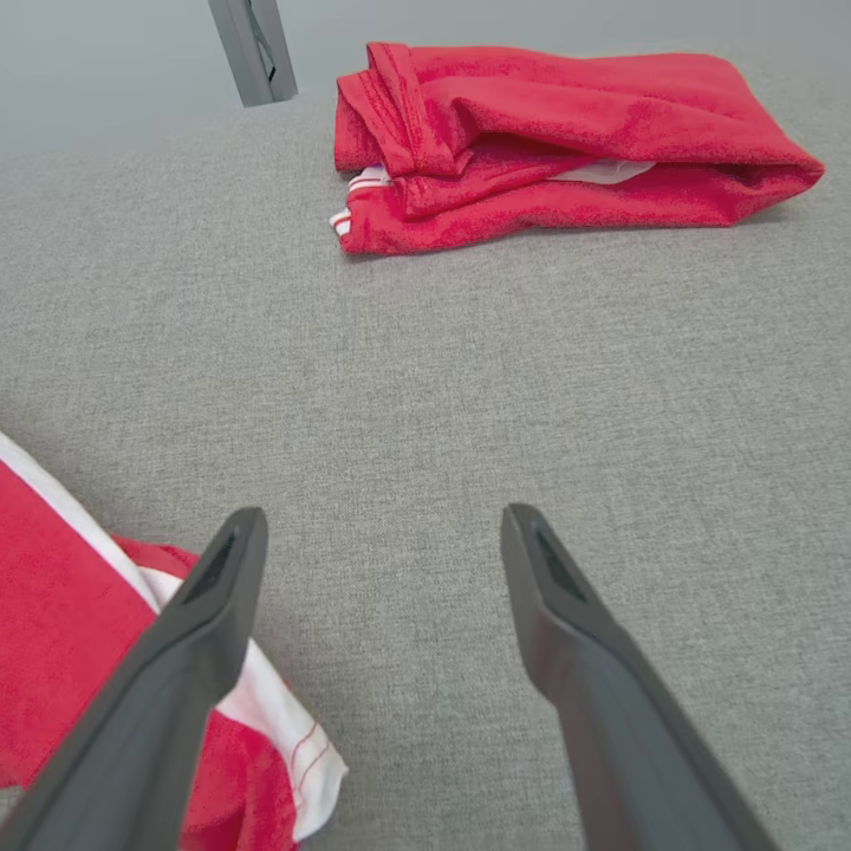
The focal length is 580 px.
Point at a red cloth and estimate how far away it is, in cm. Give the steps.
Pixel: (478, 119)
Edge pixels: (334, 146), (820, 163)
Size in pixels = sqrt((820 - 334)^2 + (163 - 146)^2) = 486 px
Physical size ≈ 21.6 cm
Distance = focal length * physical size / size in pixels = 580 * 21.6 / 486 = 25.8 cm
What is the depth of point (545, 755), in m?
0.166
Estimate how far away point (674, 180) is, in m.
0.257
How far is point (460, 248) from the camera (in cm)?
26.5
